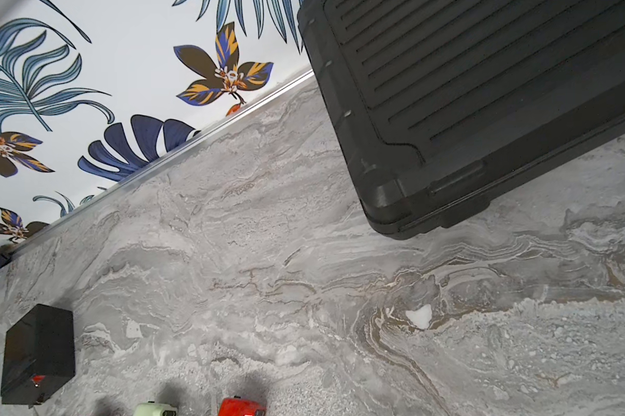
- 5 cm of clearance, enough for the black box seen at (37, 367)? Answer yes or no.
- no
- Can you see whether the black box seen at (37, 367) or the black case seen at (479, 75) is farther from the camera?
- the black box
